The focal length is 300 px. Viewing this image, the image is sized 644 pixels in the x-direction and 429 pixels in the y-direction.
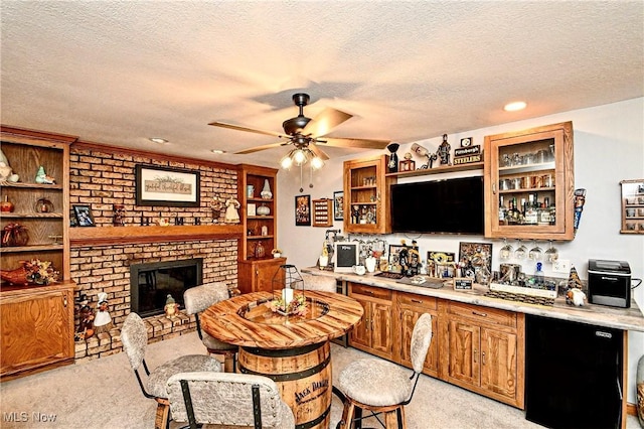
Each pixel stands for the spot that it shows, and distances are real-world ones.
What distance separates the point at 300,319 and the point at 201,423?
932mm

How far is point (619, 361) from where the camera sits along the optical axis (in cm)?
203

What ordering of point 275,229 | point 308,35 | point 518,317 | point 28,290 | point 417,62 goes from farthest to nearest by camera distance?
point 275,229 → point 28,290 → point 518,317 → point 417,62 → point 308,35

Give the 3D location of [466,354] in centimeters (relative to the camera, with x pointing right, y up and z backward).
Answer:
(131, -127, -272)

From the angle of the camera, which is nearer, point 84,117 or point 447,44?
point 447,44

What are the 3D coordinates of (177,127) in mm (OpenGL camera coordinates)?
(-1472, 888, -3057)

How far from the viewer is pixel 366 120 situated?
2869 mm

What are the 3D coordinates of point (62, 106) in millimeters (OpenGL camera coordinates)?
(-2124, 887, -2457)

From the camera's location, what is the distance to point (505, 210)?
2.86 meters

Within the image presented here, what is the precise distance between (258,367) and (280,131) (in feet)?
7.32

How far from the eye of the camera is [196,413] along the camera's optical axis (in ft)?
4.38

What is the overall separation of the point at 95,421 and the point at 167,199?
2.87m

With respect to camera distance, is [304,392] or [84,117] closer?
[304,392]

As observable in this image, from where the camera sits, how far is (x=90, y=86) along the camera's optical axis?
2082 millimetres

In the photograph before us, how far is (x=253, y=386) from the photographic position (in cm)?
125

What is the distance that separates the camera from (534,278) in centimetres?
277

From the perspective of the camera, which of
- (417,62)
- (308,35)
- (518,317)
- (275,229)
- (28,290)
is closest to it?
(308,35)

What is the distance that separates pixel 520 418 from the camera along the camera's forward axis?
7.80 feet

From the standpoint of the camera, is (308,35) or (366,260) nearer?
(308,35)

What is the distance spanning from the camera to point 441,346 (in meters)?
2.88

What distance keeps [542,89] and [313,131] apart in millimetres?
1688

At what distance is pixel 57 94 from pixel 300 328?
2.45m

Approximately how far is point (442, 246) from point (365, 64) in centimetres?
239
